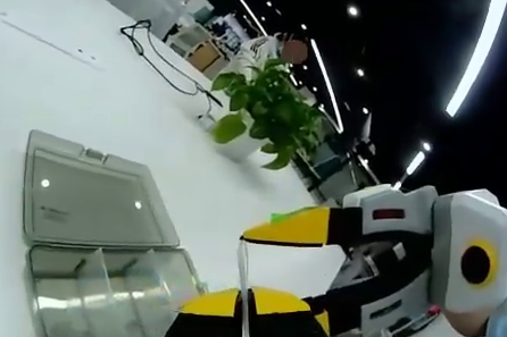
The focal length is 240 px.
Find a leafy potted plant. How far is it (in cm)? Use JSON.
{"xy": [268, 110], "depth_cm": 60.4}
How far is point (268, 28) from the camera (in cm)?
471.3
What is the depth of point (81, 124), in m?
0.26
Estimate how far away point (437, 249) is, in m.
0.12
